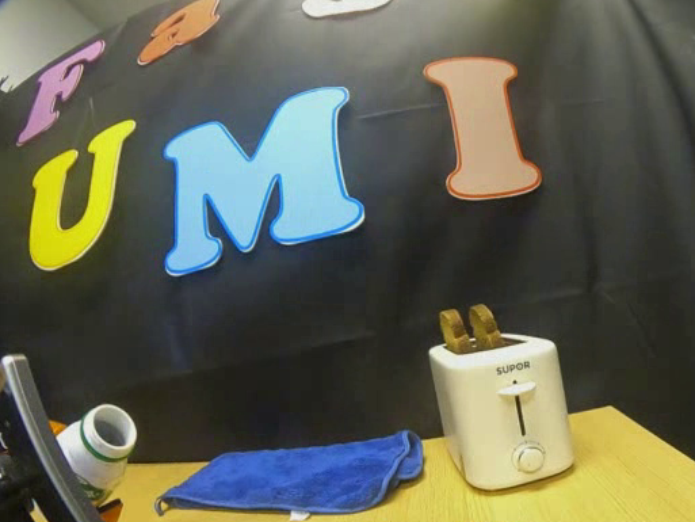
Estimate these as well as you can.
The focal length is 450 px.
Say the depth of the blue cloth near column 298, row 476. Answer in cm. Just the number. 46.5
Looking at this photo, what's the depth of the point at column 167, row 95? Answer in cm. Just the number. 81.7
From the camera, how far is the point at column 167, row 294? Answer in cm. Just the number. 73.0
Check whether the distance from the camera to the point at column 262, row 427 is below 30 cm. no
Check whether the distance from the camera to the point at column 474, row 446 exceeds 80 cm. no
